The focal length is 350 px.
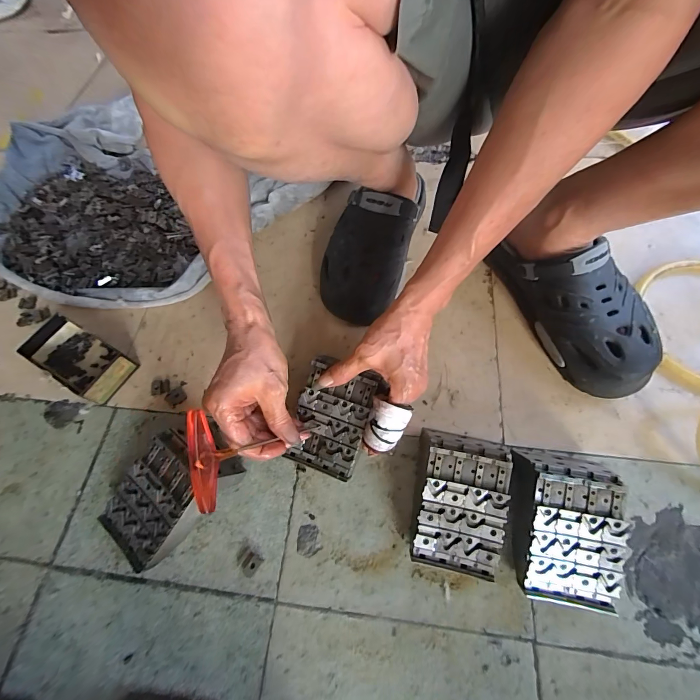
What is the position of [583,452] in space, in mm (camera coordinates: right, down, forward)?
(265, 116, 399)

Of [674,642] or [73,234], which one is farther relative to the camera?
[73,234]

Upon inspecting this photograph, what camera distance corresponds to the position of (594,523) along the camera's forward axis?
32.5 cm

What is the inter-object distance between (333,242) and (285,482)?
1.031 feet

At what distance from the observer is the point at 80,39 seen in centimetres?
100.6

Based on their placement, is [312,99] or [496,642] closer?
[312,99]

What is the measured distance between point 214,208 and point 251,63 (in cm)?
23.4

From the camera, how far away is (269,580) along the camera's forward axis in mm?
364

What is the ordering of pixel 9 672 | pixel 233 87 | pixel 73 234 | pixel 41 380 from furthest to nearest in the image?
pixel 73 234, pixel 41 380, pixel 9 672, pixel 233 87

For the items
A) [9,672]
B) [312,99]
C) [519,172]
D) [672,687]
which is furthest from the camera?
[9,672]

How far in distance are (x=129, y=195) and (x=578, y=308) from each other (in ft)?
2.368

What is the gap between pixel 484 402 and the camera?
431mm

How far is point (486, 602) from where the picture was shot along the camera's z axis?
1.130 feet

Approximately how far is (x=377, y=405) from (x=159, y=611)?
0.305 m

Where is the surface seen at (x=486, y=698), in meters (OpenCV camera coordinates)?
(0.123, 0.312, 0.315)

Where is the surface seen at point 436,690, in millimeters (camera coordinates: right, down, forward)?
(79, 309, 320)

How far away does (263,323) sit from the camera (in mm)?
336

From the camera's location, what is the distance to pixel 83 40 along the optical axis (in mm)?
995

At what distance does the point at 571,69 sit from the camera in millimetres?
231

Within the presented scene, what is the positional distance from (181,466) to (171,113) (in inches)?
12.40

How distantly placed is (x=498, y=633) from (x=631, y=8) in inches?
19.16

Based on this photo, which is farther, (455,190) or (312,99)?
(455,190)

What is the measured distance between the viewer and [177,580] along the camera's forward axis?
369mm
